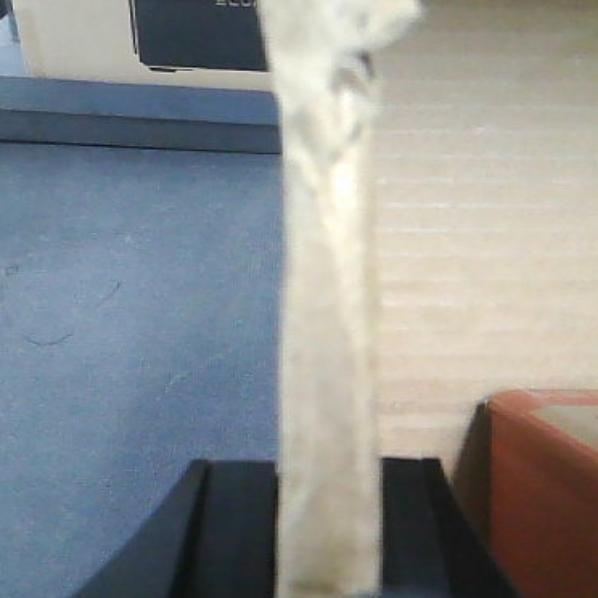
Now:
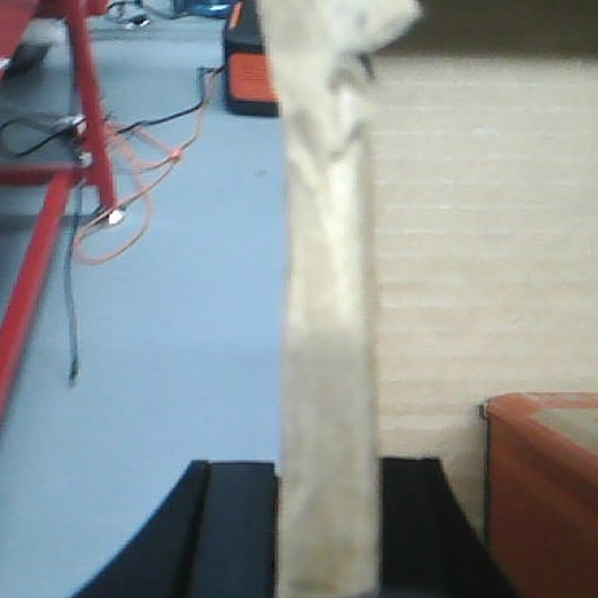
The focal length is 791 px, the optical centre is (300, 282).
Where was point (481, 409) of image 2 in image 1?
[481, 407]
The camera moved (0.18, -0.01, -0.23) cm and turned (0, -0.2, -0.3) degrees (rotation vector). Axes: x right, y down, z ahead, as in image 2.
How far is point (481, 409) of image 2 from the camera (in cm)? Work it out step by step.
Same point in image 1: (481, 407)
Lens distortion: small
Without the rotation = (481, 407) rotated by (0, 0.2, 0.3) degrees = (483, 408)
Disparity in x = 483 - 481 = 2 px, too small to triangulate
Estimated depth ≈ 26.3 cm
